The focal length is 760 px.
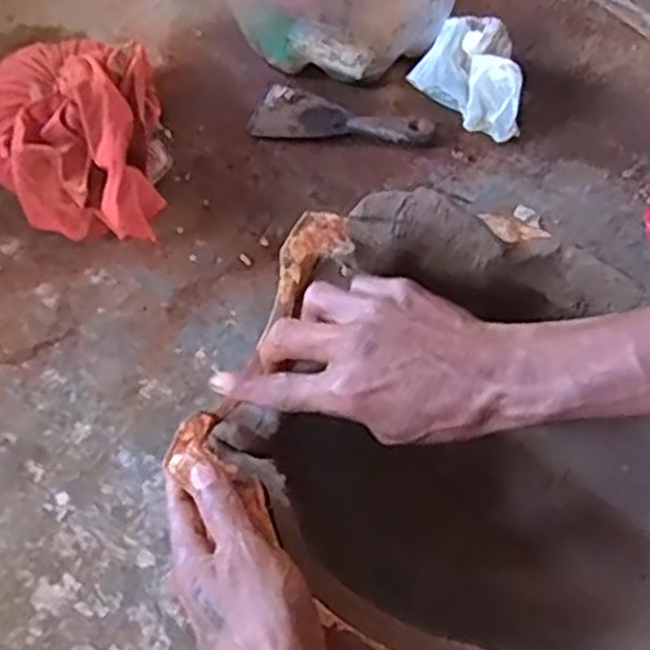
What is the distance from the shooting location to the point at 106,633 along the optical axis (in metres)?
0.54

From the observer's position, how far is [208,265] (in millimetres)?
687

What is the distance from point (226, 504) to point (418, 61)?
54.1cm

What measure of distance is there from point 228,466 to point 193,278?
28.0 cm

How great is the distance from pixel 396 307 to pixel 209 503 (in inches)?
5.87

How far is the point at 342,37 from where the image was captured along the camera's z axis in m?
0.71

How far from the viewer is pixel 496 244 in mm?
482

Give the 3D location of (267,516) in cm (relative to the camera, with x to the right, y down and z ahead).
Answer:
(-3.1, 10.4, 41.9)

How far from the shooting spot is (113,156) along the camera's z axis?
59.3 centimetres

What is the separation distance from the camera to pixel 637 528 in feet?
1.68

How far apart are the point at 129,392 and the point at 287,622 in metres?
0.31

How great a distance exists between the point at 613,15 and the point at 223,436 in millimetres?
679

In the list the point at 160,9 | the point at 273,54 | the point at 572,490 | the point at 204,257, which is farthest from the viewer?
the point at 160,9

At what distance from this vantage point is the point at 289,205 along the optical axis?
0.72m

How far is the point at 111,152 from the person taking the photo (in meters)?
0.59

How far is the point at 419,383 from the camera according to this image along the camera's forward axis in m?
0.42

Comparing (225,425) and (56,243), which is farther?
(56,243)

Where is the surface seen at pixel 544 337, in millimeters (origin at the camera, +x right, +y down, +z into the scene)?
(120, 7, 412)

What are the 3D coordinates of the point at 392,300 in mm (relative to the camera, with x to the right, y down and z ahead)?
(39, -14, 439)

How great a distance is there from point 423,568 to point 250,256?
324 mm

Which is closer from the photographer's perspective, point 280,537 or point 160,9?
point 280,537

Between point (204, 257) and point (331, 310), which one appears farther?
point (204, 257)

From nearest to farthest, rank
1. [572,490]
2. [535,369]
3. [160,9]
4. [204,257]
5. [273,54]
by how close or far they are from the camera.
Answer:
[535,369], [572,490], [204,257], [273,54], [160,9]
